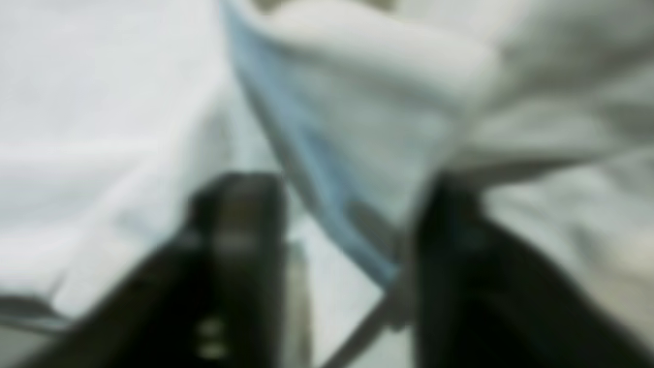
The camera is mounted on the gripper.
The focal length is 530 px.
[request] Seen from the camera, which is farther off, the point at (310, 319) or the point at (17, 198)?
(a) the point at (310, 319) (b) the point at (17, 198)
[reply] b
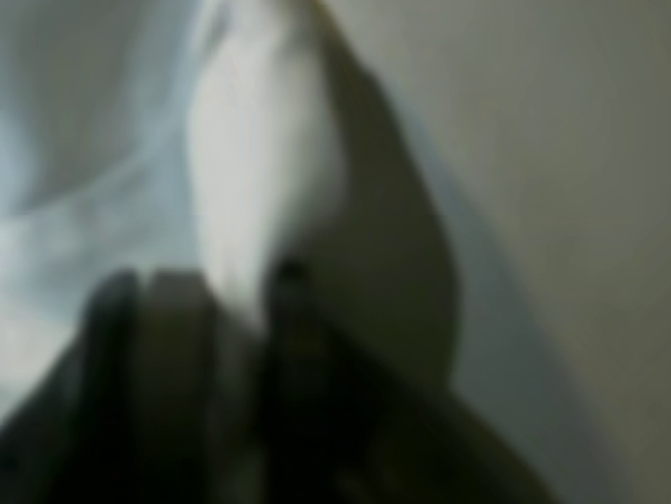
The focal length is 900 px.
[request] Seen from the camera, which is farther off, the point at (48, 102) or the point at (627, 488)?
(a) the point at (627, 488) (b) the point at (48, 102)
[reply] b
